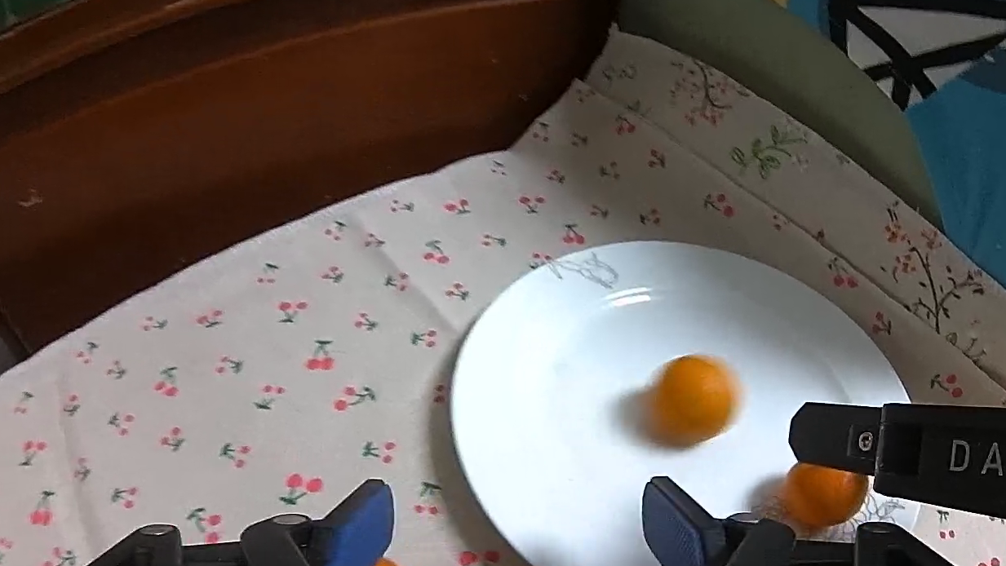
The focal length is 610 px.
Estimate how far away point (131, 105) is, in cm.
26.1
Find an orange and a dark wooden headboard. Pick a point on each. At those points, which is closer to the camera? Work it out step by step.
Orange: at (692, 400), depth: about 23.0 cm
Dark wooden headboard: at (289, 62), depth: about 29.4 cm
Depths: 23.0 < 29.4
Closer to the camera: orange
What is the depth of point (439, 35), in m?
0.33
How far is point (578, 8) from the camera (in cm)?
35.4
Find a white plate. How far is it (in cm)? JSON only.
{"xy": [556, 364], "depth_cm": 26.8}
